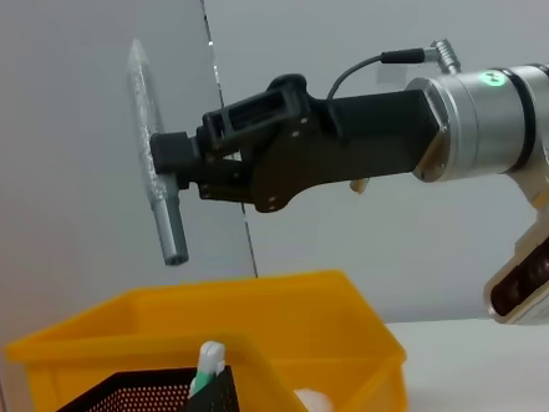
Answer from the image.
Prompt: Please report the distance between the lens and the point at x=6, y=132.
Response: 57.6cm

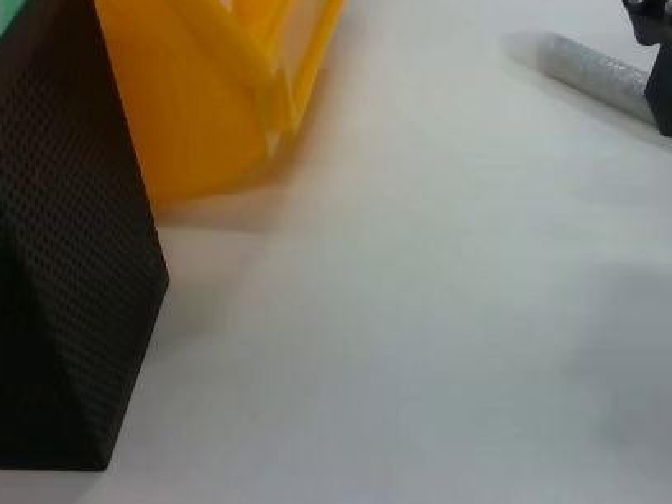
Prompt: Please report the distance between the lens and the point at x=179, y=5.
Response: 26.9cm

